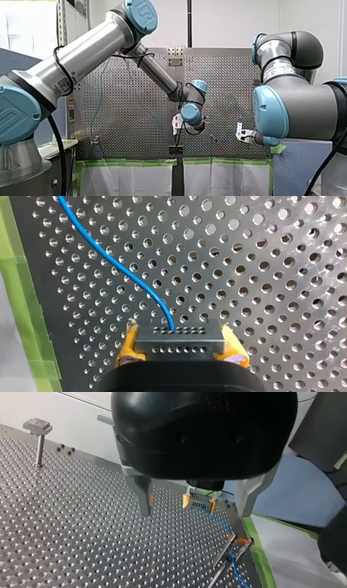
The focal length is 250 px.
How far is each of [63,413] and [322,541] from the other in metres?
1.177

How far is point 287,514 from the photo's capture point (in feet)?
2.930

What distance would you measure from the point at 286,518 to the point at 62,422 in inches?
41.43

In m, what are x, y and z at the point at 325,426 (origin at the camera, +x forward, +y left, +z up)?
(1.236, -0.738, 0.353)

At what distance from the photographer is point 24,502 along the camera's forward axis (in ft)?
1.557

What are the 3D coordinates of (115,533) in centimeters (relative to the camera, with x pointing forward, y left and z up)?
(49.2, 12.0, -7.1)

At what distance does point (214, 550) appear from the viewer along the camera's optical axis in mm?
568

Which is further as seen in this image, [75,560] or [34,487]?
[34,487]

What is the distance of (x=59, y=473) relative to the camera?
0.600m

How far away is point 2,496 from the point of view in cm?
46.4

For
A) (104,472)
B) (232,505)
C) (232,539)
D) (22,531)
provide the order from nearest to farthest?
(232,539), (22,531), (104,472), (232,505)

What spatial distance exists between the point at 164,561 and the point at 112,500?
0.659 ft

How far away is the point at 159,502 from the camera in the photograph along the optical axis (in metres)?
0.657

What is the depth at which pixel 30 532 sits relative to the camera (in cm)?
41.7

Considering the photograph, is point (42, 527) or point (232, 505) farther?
point (232, 505)

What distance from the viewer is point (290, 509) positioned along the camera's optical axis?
916mm

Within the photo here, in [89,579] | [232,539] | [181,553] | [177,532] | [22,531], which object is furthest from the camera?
[177,532]

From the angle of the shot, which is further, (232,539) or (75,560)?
(75,560)

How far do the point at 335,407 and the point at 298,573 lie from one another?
0.962 meters

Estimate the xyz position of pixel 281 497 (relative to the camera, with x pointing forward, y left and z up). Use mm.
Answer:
(955, -404, 0)

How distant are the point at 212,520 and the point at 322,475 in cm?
77.1

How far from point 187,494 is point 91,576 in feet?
0.726

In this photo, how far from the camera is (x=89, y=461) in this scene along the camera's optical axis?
709 mm
